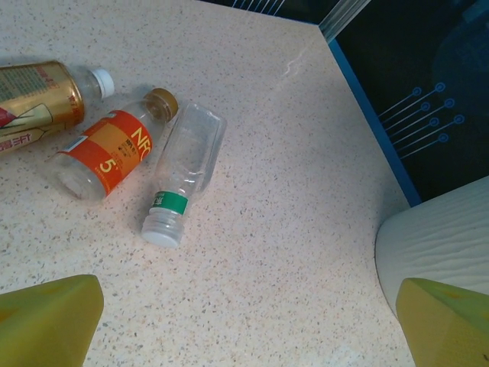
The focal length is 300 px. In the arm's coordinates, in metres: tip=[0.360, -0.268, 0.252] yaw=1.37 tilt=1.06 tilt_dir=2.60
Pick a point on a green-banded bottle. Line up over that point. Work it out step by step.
Green-banded bottle: at (186, 172)
Where the gripper would land: (117, 323)
Offset right in the image ≈ 0.032 m
Offset up in the image ≈ 0.145 m
Image right, in the arm's axes = (cos(yaw), sin(yaw)) = (cos(1.37), sin(1.37)) = (0.199, 0.980)
Image up, in the arm's axes = (-sin(yaw), cos(yaw)) = (-0.980, 0.199)
Move = offset right × image right + offset up × image up = 0.032 × (0.199, 0.980) + 0.145 × (-0.980, 0.199) = (-0.136, 0.060) m
Goal = tip + move = (0.360, -0.268) + (-0.136, 0.060) = (0.224, -0.208) m
Length of the move = √((-0.136)² + 0.060²) = 0.149 m
Lined up before moving (within 0.02 m)? 0.149 ≥ 0.02, so no
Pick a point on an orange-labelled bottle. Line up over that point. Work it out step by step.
Orange-labelled bottle: at (102, 153)
Where the gripper would land: (117, 323)
Offset right in the image ≈ -0.051 m
Offset up in the image ≈ 0.135 m
Image right, in the arm's axes = (cos(yaw), sin(yaw)) = (cos(1.37), sin(1.37)) = (0.199, 0.980)
Image up, in the arm's axes = (-sin(yaw), cos(yaw)) = (-0.980, 0.199)
Move = offset right × image right + offset up × image up = -0.051 × (0.199, 0.980) + 0.135 × (-0.980, 0.199) = (-0.142, -0.023) m
Goal = tip + move = (0.360, -0.268) + (-0.142, -0.023) = (0.218, -0.291) m
Length of the move = √((-0.142)² + (-0.023)²) = 0.144 m
Lined up before moving (within 0.02 m)? 0.144 ≥ 0.02, so no
